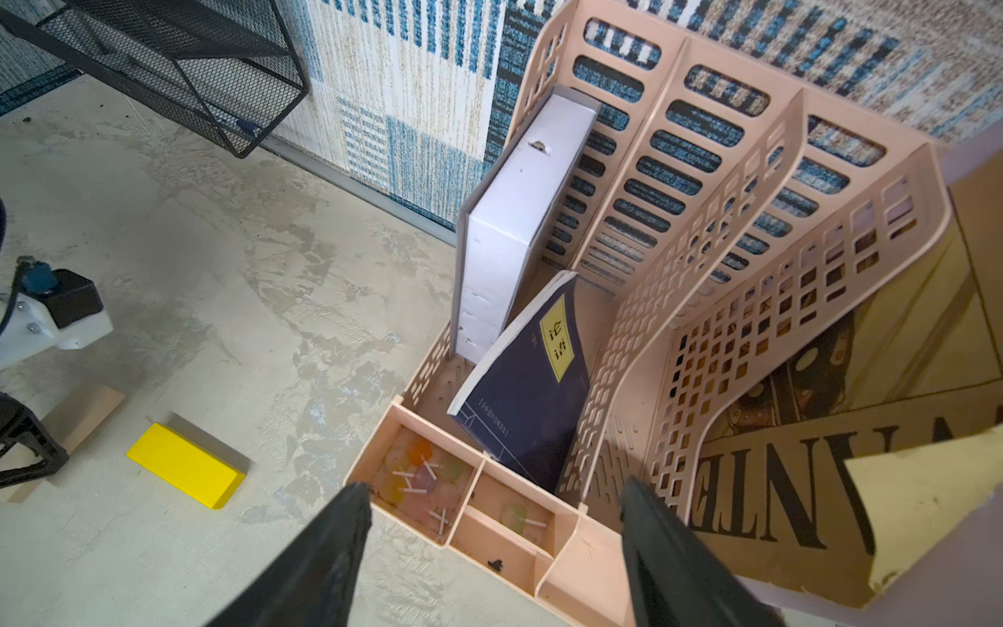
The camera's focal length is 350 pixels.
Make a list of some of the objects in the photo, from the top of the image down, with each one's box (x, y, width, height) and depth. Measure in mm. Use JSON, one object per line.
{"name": "pink plastic desk organizer", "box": [347, 0, 603, 626], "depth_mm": 271}
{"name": "white box", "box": [456, 90, 143, 273], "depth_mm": 213}
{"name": "dark blue book", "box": [448, 271, 142, 222], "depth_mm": 282}
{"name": "yellow block", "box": [127, 424, 119, 85], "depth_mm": 306}
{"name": "lollipop", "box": [407, 437, 27, 29], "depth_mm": 338}
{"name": "lollipop", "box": [384, 447, 26, 25], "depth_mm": 332}
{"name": "lollipop", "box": [437, 454, 28, 29], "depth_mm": 334}
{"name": "lollipop", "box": [411, 466, 26, 27], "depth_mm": 328}
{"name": "lollipop", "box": [377, 474, 30, 31], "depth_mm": 321}
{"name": "lollipop", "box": [398, 493, 40, 35], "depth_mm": 319}
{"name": "lollipop", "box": [500, 504, 27, 31], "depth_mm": 318}

